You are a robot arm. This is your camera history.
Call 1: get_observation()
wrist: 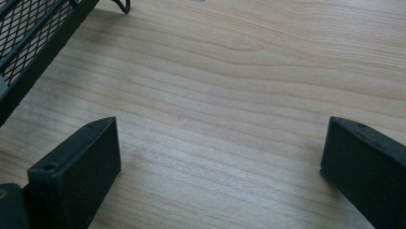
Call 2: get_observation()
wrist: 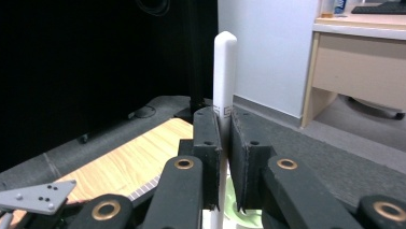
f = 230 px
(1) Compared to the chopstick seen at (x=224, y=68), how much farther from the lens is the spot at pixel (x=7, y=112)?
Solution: 1.097 m
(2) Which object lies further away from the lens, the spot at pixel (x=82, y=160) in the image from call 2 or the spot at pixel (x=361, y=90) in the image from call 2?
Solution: the spot at pixel (x=82, y=160) in the image from call 2
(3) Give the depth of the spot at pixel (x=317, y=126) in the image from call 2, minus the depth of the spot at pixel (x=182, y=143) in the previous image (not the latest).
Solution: 1.522 m
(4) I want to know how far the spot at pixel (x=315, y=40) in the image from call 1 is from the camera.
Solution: 0.134 m
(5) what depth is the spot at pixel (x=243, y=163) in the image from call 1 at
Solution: 0.102 m
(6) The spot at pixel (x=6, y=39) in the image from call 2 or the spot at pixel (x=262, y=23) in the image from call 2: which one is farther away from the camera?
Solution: the spot at pixel (x=262, y=23) in the image from call 2
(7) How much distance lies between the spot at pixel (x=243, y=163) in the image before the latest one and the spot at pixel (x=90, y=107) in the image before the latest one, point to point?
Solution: 0.080 m
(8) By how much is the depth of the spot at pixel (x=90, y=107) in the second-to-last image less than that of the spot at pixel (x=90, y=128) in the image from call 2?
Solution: 1.456 m
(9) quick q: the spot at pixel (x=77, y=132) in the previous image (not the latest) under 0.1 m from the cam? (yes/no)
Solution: yes
